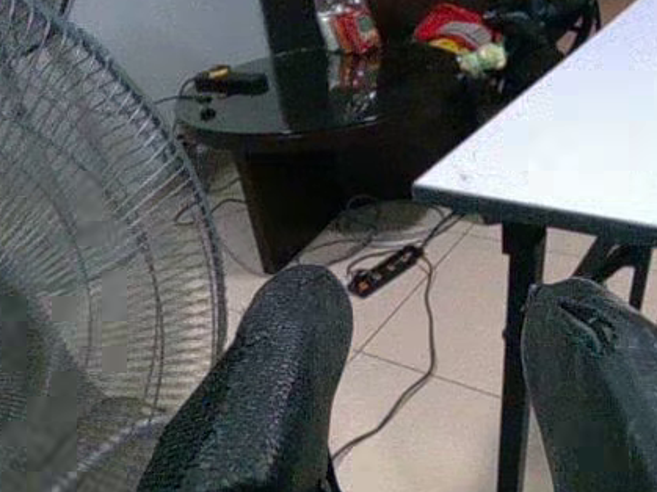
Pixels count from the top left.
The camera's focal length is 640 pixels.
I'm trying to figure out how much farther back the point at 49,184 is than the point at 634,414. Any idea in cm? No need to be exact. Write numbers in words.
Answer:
twenty-five centimetres
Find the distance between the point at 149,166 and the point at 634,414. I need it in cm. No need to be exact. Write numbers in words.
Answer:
thirty centimetres
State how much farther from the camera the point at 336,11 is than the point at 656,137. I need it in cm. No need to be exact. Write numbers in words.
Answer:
one hundred six centimetres
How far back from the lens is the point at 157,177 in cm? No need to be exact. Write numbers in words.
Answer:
thirty-four centimetres
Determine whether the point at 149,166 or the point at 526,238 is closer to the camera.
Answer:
the point at 149,166
